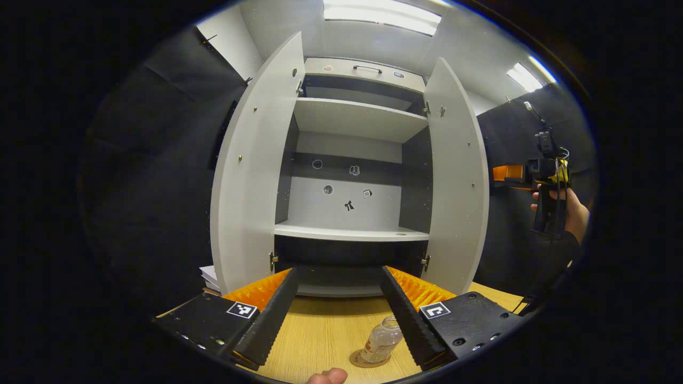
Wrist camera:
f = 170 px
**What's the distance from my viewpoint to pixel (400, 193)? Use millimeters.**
I'd say 750 mm.

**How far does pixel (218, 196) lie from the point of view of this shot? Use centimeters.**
Maybe 15 cm.

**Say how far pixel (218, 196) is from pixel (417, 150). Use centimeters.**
About 65 cm apart.

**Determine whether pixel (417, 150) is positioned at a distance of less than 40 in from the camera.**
Yes.

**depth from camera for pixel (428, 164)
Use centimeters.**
I'd say 53 cm.

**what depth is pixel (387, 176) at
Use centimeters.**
About 75 cm.

